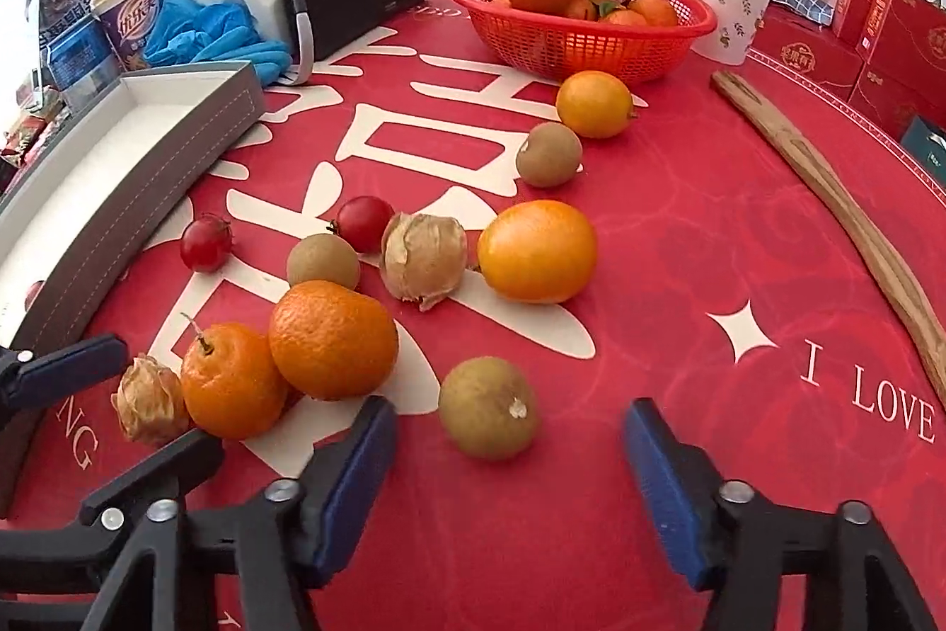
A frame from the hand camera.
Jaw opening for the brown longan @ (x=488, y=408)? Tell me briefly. The real-world width of the brown longan @ (x=488, y=408) is close to 24 mm.
